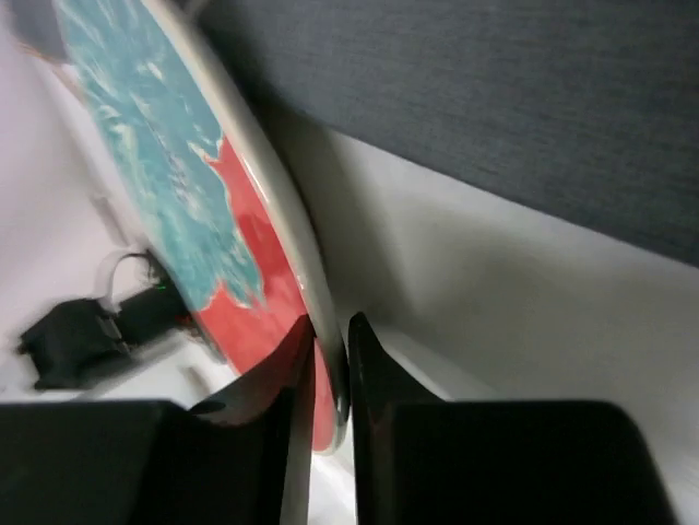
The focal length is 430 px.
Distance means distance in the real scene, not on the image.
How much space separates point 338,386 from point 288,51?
89 mm

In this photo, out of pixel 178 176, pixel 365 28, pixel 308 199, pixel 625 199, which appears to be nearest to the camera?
pixel 625 199

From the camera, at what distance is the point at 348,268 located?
139mm

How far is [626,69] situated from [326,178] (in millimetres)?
83

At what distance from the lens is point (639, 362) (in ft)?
0.23

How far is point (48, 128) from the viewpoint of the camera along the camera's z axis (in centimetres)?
60.5

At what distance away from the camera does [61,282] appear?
700mm

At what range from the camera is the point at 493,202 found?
7.9 cm

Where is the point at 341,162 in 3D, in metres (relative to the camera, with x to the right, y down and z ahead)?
(-0.003, -0.027, 0.112)

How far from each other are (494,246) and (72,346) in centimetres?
46.1

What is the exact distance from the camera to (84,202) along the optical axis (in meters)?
0.68

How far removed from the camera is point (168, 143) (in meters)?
0.18

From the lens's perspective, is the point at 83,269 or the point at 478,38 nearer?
the point at 478,38

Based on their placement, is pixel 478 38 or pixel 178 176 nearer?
pixel 478 38

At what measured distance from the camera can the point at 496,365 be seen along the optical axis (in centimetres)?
10.1

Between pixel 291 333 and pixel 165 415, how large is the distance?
0.09m

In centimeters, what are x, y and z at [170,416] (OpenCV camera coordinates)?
(-1.5, 1.3, 3.6)
